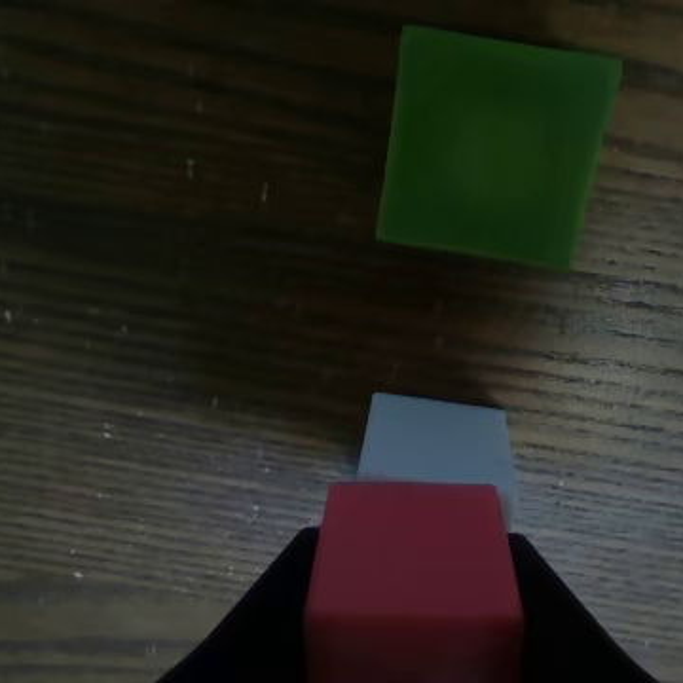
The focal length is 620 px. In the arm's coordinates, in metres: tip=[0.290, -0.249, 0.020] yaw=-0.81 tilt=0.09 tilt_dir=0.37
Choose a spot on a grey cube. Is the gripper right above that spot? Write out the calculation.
Grey cube: at (441, 456)
Going straight down, the gripper lands at: (410, 457)
Error right in the image ≈ 0.005 m
Error up in the image ≈ 0.011 m
Image right, in the arm's axes = (cos(yaw), sin(yaw)) = (cos(-0.81), sin(-0.81)) = (0.689, -0.724)
Image up, in the arm's axes = (-sin(yaw), cos(yaw)) = (0.724, 0.689)
Move = error right · image right + error up · image up = 0.005 · (0.689, -0.724) + 0.011 · (0.724, 0.689) = (0.011, 0.004) m
Goal = tip + move = (0.290, -0.249) + (0.011, 0.004) = (0.301, -0.245) m
Distance to move = √(0.011² + 0.004²) = 0.012 m
Lined up (within 0.02 m)? 0.012 < 0.02, so yes
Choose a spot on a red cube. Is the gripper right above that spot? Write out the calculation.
Red cube: at (416, 566)
Going straight down, the gripper lands at: (410, 457)
Error right in the image ≈ 0.002 m
Error up in the image ≈ 0.013 m (as if seen from straight overhead; perspective puts the point's pixel below the landing spot)
Image right, in the arm's axes = (cos(yaw), sin(yaw)) = (cos(-0.81), sin(-0.81)) = (0.689, -0.724)
Image up, in the arm's axes = (-sin(yaw), cos(yaw)) = (0.724, 0.689)
Move = error right · image right + error up · image up = 0.002 · (0.689, -0.724) + 0.013 · (0.724, 0.689) = (0.011, 0.008) m
Goal = tip + move = (0.290, -0.249) + (0.011, 0.008) = (0.301, -0.241) m
Distance to move = √(0.011² + 0.008²) = 0.014 m
Lined up (within 0.02 m)? 0.014 < 0.02, so yes
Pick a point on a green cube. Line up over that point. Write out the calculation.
Green cube: at (498, 141)
Going straight down, the gripper lands at: (410, 457)
Error right in the image ≈ 0.012 m
Error up in the image ≈ 0.063 m
Image right, in the arm's axes = (cos(yaw), sin(yaw)) = (cos(-0.81), sin(-0.81)) = (0.689, -0.724)
Image up, in the arm's axes = (-sin(yaw), cos(yaw)) = (0.724, 0.689)
Move = error right · image right + error up · image up = 0.012 · (0.689, -0.724) + 0.063 · (0.724, 0.689) = (0.054, 0.035) m
Goal = tip + move = (0.290, -0.249) + (0.054, 0.035) = (0.344, -0.214) m
Distance to move = √(0.054² + 0.035²) = 0.064 m
Lined up before the move (within 0.02 m)? 0.064 ≥ 0.02, so no
